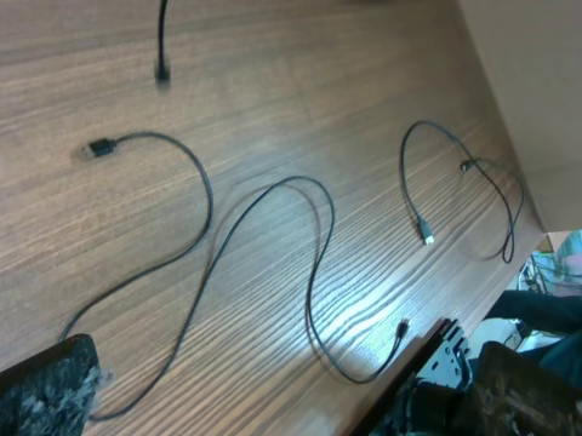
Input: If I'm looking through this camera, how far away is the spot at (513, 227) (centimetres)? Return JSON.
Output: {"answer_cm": 76.0}
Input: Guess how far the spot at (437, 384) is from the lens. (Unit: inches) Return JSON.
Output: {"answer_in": 19.5}
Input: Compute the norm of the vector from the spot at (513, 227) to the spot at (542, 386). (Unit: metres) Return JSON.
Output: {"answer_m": 0.789}
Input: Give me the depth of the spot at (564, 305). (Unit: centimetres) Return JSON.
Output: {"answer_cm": 127.3}
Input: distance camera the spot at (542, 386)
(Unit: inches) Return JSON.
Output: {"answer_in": 2.8}
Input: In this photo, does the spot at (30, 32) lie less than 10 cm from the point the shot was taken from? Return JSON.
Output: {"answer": false}
